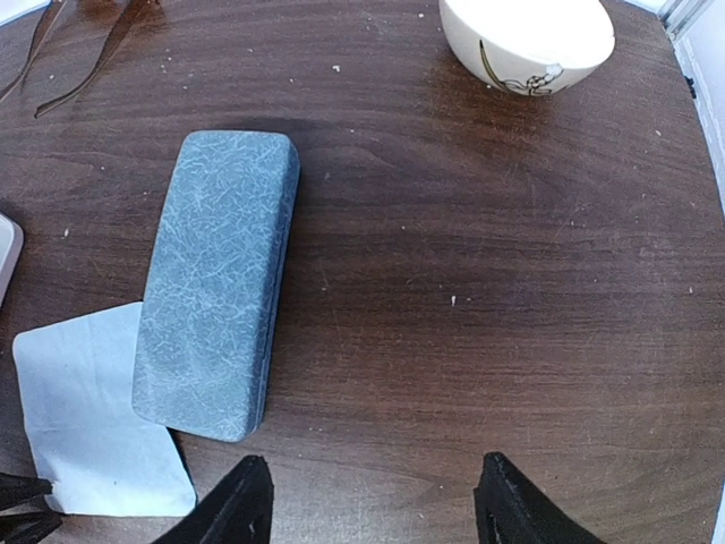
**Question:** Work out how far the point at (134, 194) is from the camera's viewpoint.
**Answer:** 22.1 cm

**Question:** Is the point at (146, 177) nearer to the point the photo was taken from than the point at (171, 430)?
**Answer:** no

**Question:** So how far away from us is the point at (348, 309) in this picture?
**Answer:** 20.9 cm

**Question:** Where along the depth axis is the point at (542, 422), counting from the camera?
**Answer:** 19.7 cm

